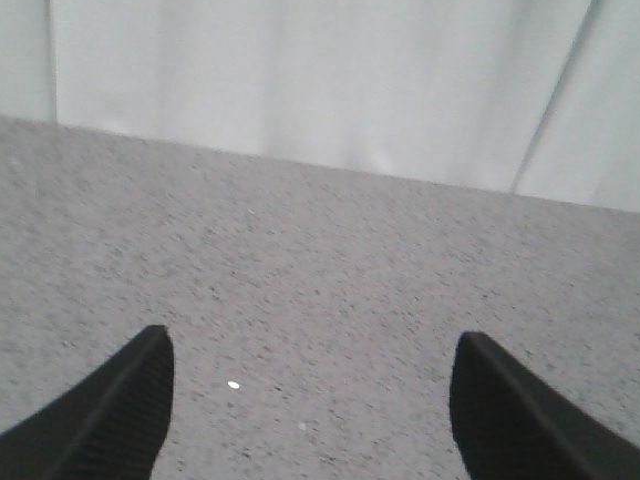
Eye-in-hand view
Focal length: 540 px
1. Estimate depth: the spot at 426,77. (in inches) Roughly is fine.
18 inches
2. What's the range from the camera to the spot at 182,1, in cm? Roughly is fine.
40 centimetres
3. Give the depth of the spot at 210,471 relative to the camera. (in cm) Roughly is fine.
27 centimetres
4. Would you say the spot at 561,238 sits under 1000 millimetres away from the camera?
Yes
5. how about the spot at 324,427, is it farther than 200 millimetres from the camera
Yes
